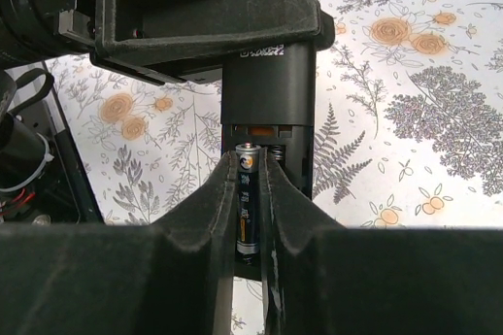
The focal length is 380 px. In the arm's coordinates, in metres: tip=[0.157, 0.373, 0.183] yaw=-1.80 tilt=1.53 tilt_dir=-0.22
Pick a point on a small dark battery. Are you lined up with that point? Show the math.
Small dark battery: at (247, 151)
Where the gripper would land if it went straight down: (249, 162)
Error right in the image ~ 0.001 m
Error up in the image ~ -0.002 m
Image right, in the arm's axes = (cos(yaw), sin(yaw)) = (cos(-1.80), sin(-1.80)) = (-0.227, -0.974)
Image up, in the arm's axes = (-sin(yaw), cos(yaw)) = (0.974, -0.227)
Move = error right * image right + error up * image up = 0.001 * (-0.227, -0.974) + (-0.002) * (0.974, -0.227) = (-0.002, -0.001) m
Target = tip + move = (0.157, 0.373) + (-0.002, -0.001) = (0.155, 0.372) m
Distance to move = sqrt((-0.002)**2 + (-0.001)**2) = 0.002 m
Lined up (within 0.02 m)? 0.002 < 0.02, so yes
